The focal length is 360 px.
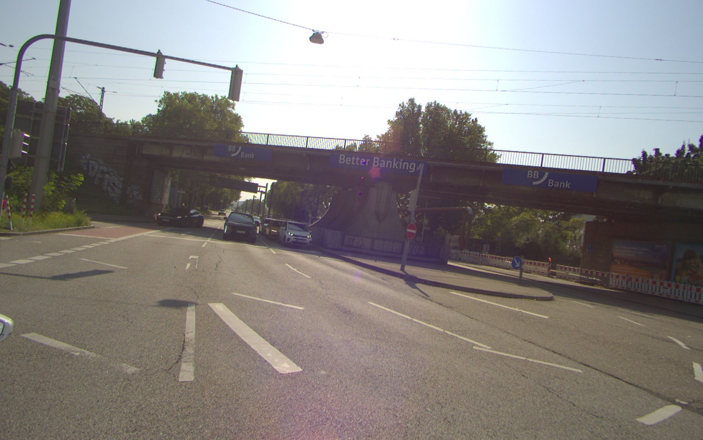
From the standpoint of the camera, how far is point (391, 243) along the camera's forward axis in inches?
827

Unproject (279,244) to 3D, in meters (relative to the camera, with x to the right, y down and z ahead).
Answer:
(-4.69, 0.86, 23.07)

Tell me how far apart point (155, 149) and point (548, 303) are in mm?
31507

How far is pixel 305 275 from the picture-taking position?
10896 millimetres

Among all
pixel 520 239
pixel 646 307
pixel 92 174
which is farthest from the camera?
pixel 520 239

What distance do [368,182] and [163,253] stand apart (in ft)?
63.9

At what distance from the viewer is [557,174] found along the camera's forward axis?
21.0m

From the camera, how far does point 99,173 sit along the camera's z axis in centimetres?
3127

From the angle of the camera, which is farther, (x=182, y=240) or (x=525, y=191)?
(x=525, y=191)

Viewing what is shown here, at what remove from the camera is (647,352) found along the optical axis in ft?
21.5

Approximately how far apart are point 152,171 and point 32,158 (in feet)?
58.2

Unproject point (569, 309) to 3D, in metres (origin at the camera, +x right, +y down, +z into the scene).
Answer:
(6.64, 2.35, 11.10)

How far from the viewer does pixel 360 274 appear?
13.0 metres

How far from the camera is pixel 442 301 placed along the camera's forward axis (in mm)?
9405

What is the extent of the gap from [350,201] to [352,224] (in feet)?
16.1

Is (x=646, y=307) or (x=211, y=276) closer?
(x=211, y=276)

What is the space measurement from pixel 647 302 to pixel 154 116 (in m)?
60.9

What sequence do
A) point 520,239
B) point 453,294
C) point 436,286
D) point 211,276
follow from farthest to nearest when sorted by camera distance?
point 520,239, point 436,286, point 453,294, point 211,276

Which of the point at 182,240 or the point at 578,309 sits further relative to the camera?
the point at 182,240

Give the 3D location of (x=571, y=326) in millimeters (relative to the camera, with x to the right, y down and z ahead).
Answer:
(4936, 2111, 8176)

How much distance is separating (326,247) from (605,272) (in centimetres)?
1971

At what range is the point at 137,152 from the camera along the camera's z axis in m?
31.2

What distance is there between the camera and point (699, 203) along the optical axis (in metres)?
20.1
